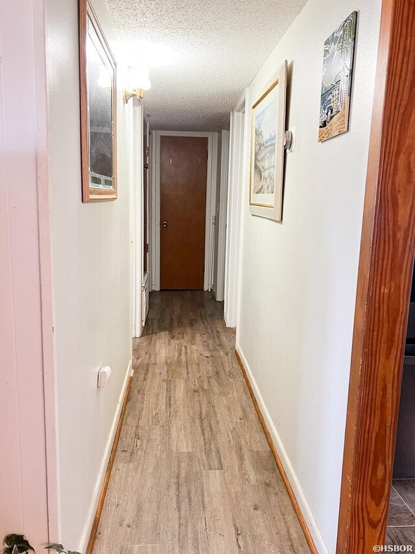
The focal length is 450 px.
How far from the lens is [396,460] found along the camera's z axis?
6.82 ft

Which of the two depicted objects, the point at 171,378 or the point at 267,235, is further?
the point at 171,378

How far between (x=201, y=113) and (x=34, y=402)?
12.5ft

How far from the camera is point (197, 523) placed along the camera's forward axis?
5.90 feet

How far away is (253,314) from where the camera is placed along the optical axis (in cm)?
310

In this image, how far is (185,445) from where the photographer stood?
2.37m

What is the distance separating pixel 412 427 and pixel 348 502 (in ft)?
2.84

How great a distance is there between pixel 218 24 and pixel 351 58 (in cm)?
94

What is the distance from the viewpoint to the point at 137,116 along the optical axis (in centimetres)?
370

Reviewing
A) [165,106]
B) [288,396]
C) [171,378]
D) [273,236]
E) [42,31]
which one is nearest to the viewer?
[42,31]

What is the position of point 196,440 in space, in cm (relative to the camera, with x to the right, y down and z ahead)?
(-6, 88, 243)

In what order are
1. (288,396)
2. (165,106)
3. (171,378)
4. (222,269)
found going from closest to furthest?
(288,396), (171,378), (165,106), (222,269)

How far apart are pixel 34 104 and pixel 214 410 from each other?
7.14ft

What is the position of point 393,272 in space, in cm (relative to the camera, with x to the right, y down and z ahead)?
(52, -1, 124)

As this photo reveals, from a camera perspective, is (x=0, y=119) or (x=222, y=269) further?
(x=222, y=269)

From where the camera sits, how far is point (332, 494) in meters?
1.51

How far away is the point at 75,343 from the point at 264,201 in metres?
1.63

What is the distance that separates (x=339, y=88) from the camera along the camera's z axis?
150cm

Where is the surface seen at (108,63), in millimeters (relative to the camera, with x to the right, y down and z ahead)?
(-439, -948, 1984)

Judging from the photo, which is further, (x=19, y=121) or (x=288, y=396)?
(x=288, y=396)

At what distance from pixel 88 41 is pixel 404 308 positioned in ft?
4.39

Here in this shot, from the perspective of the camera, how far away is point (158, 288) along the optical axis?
612 centimetres

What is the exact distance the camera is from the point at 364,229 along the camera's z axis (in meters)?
1.27
